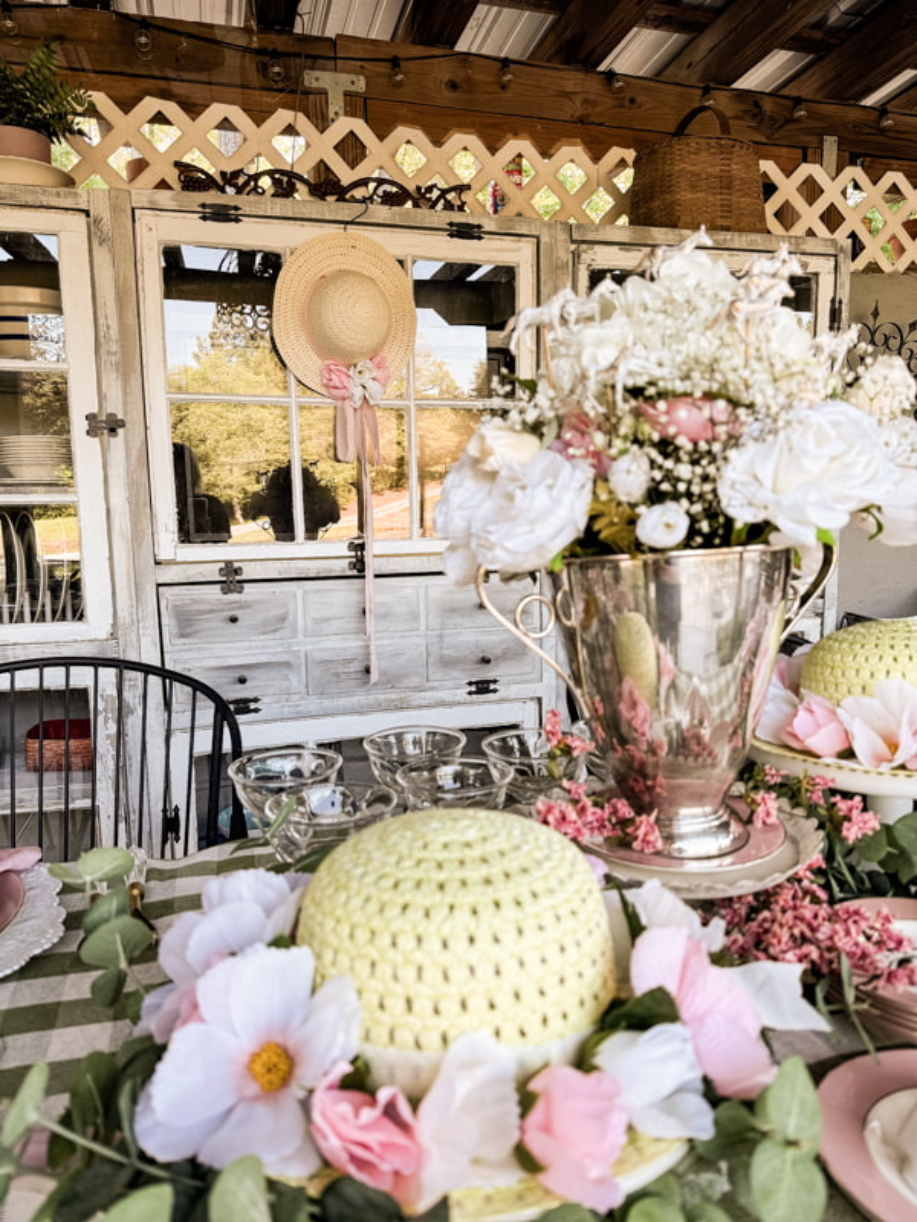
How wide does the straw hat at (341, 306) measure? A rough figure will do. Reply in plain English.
It measures about 0.3m.

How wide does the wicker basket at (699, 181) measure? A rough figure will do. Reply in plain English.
Looks like 0.3m.

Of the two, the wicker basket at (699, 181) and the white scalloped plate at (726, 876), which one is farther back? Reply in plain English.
The wicker basket.

